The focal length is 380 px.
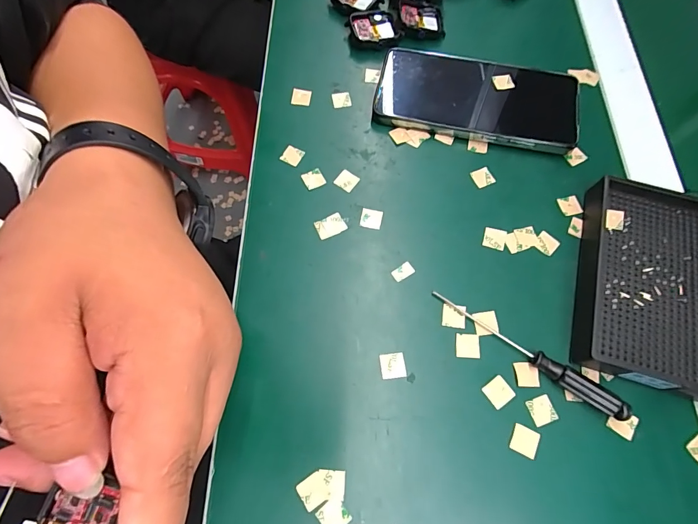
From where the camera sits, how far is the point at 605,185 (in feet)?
0.90

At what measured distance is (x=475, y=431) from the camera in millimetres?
231

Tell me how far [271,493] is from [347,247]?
161 millimetres

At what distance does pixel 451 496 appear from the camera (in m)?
0.22

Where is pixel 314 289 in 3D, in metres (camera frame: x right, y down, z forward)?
(-0.024, 0.019, 0.264)

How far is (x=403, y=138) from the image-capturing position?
309mm

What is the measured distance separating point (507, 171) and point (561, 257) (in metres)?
0.08

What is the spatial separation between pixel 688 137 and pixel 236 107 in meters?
0.94

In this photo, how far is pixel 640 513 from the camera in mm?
215

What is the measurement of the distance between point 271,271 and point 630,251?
25.1 centimetres

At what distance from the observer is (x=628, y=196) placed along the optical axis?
27.3 cm

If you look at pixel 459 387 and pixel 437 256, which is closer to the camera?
pixel 459 387

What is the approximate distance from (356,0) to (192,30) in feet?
1.38

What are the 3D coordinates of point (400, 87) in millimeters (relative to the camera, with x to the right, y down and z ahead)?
(43, -147, 316)

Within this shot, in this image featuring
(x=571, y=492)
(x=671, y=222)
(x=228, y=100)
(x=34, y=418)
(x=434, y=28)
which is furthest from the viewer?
(x=228, y=100)

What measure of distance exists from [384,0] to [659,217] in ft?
0.99

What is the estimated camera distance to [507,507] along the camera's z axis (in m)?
0.22

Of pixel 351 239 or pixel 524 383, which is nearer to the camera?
pixel 524 383

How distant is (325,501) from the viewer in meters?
0.22

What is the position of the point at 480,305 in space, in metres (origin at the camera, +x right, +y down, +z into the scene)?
(0.090, 0.030, 0.259)

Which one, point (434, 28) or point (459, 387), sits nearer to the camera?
point (459, 387)

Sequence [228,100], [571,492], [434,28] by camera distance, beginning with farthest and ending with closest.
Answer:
1. [228,100]
2. [434,28]
3. [571,492]

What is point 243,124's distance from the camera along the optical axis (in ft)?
2.91
